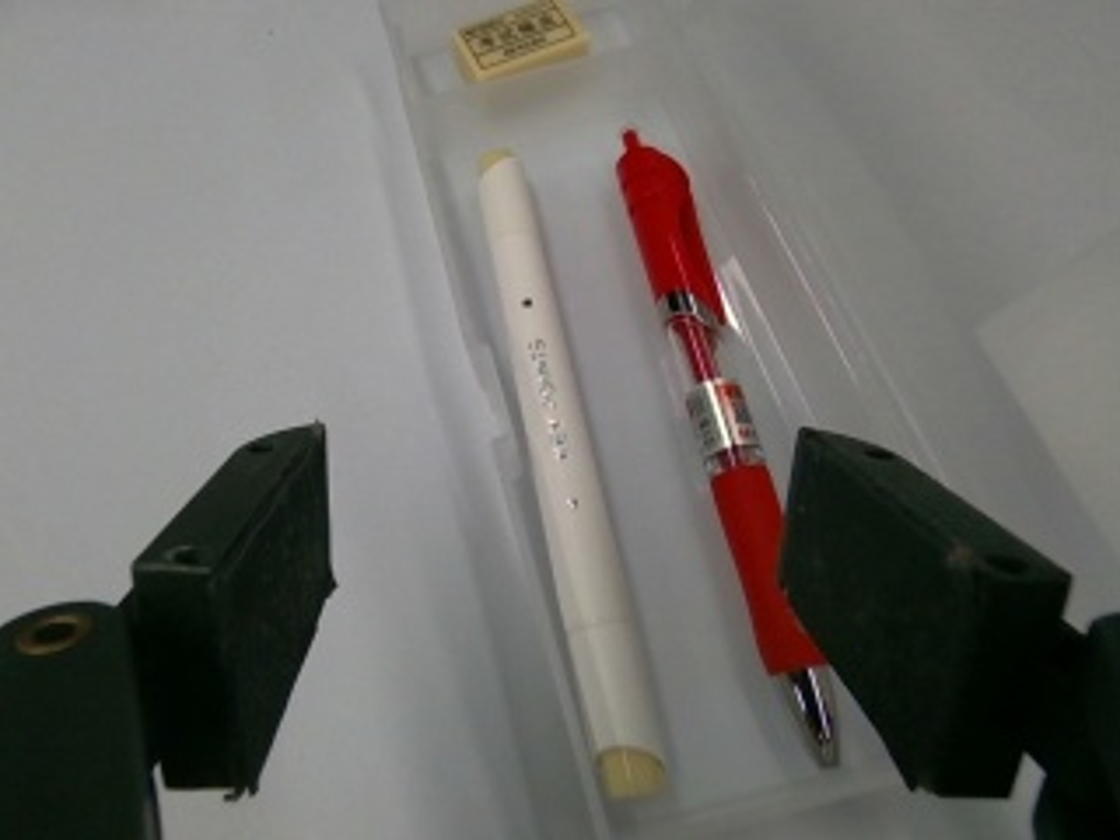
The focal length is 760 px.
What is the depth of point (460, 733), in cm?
14.3
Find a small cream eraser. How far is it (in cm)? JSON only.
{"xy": [558, 43], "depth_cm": 20.0}
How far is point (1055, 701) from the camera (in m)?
0.065
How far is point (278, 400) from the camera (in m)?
0.179
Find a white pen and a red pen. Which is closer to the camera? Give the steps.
White pen: pixel (610, 663), depth ~ 13.2 cm
Red pen: pixel (649, 173), depth ~ 18.0 cm
Depths: 13.2 < 18.0
Answer: white pen
